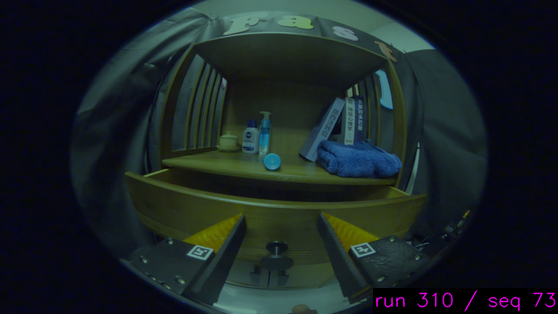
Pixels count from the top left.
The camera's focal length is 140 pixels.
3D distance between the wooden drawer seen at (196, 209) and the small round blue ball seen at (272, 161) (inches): 6.4
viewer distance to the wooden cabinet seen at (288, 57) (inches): 12.9
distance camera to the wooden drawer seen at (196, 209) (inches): 5.8
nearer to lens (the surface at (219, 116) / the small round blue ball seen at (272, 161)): small round blue ball seen at (272, 161)
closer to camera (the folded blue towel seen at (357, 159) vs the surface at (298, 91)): folded blue towel seen at (357, 159)
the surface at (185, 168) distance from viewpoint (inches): 9.7
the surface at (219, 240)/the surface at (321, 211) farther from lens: surface at (321, 211)
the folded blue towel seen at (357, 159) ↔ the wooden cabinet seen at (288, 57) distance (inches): 15.9
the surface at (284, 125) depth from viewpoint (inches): 23.1
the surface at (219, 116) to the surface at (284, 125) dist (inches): 11.1
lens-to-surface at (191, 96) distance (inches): 12.0
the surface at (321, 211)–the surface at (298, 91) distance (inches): 23.3
